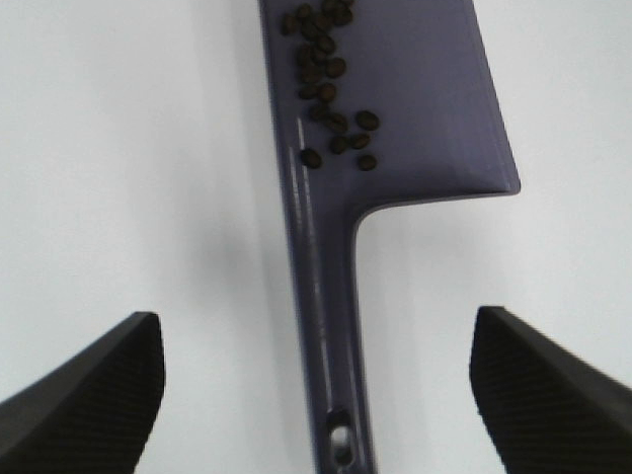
| depth to the spot at (226,376) | 259 mm |
| the spot at (252,232) z-depth | 251 mm |
| the spot at (375,86) observed depth | 249 mm |
